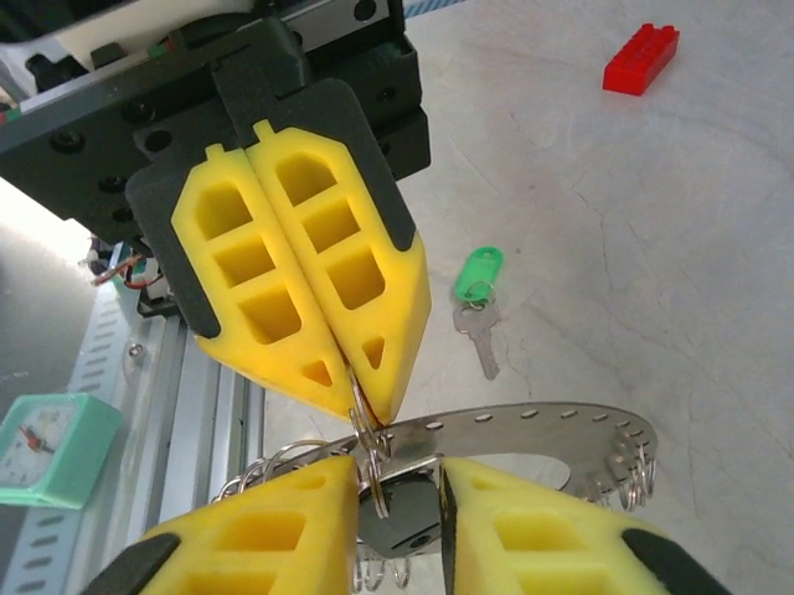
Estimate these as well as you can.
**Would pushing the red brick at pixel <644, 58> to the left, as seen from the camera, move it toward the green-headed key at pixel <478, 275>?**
yes

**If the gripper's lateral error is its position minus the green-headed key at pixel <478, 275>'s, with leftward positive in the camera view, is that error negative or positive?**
positive

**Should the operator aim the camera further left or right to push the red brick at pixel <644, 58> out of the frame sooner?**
left

